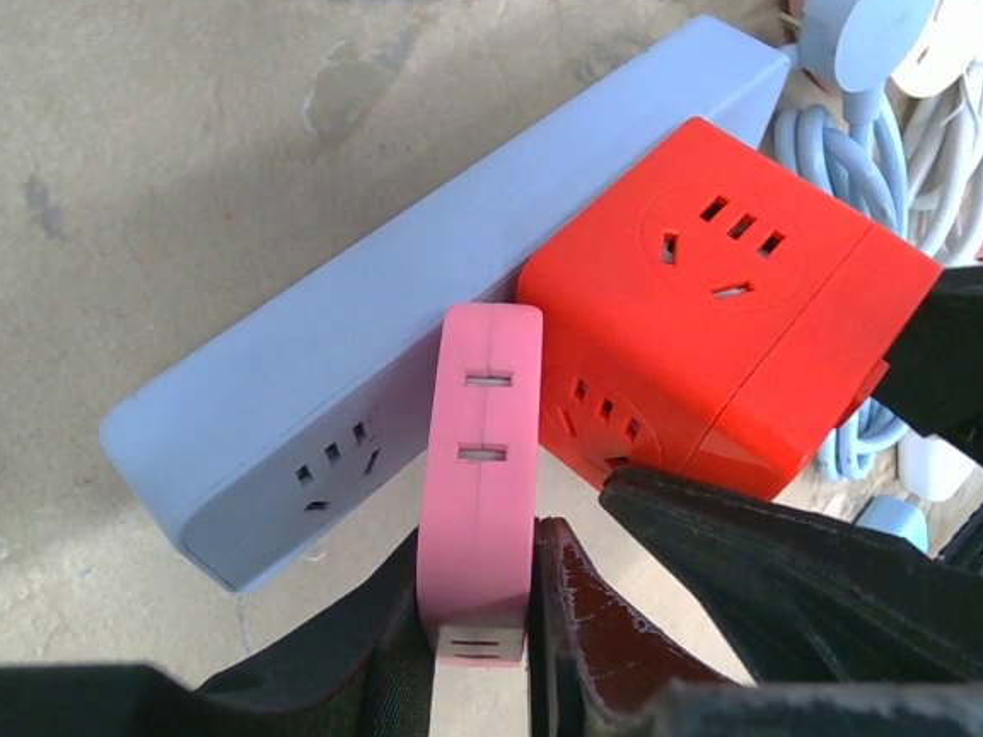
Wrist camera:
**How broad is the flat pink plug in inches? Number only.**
0.6

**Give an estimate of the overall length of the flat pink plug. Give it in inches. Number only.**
2.3

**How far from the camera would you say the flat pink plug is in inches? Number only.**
4.3

